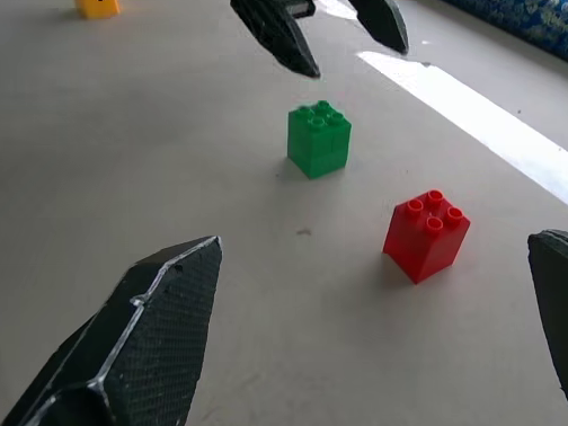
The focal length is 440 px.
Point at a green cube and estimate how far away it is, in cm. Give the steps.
Position in the image: (318, 131)
Opposite edges: (319, 101), (319, 176)
Apparent size = 176 - 101 = 75 px
Physical size ~ 4.8 cm
Distance = focal length * physical size / apparent size = 440 * 4.8 / 75 = 28.2 cm
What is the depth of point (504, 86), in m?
0.41
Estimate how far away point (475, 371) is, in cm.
21.2
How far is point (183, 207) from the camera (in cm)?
26.4
